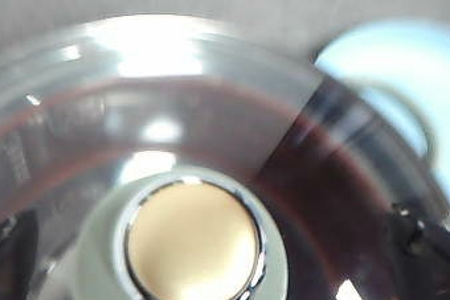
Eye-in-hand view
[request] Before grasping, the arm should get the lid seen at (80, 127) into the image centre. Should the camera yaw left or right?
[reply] left
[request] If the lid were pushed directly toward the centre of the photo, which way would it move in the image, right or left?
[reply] right
